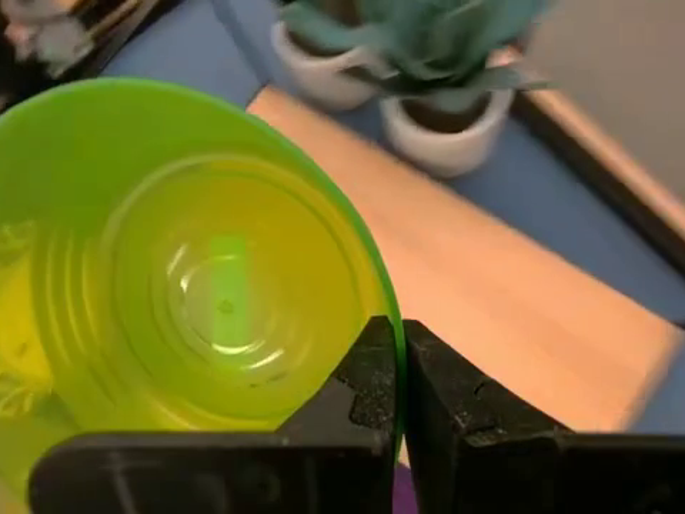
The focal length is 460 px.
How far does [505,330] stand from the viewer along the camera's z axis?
0.368 m

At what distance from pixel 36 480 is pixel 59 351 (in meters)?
0.129

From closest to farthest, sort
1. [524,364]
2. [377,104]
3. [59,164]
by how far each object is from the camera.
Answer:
[59,164], [524,364], [377,104]

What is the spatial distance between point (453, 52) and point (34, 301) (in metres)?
0.294

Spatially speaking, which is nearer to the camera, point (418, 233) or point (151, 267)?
point (151, 267)

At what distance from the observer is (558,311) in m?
0.363

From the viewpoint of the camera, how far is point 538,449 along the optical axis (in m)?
0.040

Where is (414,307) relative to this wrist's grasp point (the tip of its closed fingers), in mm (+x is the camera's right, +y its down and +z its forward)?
(48, 23, 278)

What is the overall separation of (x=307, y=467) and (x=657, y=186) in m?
0.467

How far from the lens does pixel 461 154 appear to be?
1.284 ft

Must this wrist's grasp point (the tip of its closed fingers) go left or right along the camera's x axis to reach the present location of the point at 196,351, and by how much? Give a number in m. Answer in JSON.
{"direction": "left", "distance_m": 0.060}

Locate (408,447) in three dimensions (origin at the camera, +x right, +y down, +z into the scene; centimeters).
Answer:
(1.3, 3.7, 8.8)

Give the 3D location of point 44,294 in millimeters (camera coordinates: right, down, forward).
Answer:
(-93, 12, 145)

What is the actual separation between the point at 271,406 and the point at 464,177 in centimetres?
34.5

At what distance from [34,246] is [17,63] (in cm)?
47.7

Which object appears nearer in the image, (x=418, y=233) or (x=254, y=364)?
(x=254, y=364)

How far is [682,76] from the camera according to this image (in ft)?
1.392

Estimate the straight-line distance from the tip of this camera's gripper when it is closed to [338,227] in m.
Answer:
0.037

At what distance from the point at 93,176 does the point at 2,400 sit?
71 mm

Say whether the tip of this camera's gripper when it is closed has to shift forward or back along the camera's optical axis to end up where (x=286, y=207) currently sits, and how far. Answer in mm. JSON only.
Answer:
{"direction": "forward", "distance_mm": 27}

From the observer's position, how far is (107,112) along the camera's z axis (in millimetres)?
119

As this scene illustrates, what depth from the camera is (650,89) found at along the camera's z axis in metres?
0.427

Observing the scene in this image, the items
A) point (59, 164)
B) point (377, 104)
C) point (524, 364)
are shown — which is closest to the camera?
point (59, 164)

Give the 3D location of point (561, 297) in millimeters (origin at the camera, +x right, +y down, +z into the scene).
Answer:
(176, 33, 365)

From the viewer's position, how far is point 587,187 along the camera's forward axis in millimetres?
417

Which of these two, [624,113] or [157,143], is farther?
[624,113]

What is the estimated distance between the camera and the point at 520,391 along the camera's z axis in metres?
0.355
